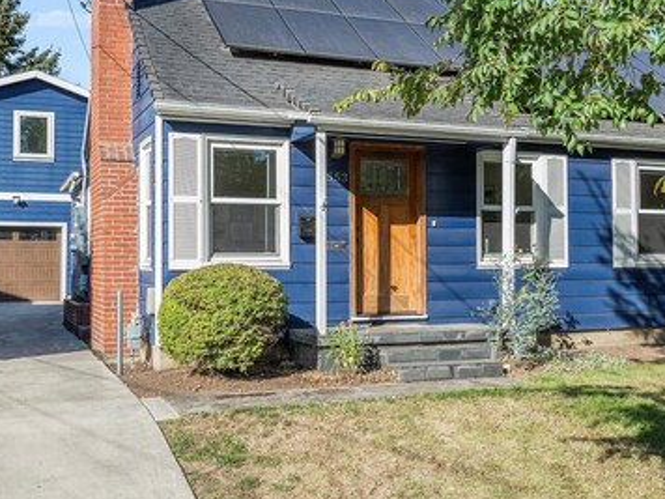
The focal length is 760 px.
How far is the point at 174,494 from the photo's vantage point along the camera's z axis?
4.60 metres

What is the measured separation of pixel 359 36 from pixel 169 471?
769 centimetres

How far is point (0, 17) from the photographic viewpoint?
32471 mm

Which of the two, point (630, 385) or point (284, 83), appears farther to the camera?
point (284, 83)

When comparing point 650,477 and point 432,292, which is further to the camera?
point 432,292

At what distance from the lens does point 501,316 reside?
909 cm

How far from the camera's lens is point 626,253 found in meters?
10.7

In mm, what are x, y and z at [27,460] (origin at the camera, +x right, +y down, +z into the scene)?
(-2046, 1415, 5142)

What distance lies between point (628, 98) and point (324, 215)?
4.61m

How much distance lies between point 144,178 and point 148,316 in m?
1.81

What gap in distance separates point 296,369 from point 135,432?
2785 mm

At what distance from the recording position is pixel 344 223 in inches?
364

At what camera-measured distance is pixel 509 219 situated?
928 cm

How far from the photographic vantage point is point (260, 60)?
9939 millimetres

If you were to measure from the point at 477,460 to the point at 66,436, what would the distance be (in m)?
3.01

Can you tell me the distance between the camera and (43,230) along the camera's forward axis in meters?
21.0

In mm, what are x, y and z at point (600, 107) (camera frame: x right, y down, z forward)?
(1658, -877, 4705)

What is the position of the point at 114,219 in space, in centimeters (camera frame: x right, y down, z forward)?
(-279, -38, 984)

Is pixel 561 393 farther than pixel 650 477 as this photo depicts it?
Yes

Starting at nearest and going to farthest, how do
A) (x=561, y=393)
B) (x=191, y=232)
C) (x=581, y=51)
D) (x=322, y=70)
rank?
(x=581, y=51)
(x=561, y=393)
(x=191, y=232)
(x=322, y=70)

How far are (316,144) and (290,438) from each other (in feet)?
13.2

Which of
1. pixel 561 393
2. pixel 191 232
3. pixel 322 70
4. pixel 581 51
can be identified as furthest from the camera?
pixel 322 70

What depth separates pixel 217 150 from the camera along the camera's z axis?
8.79 meters
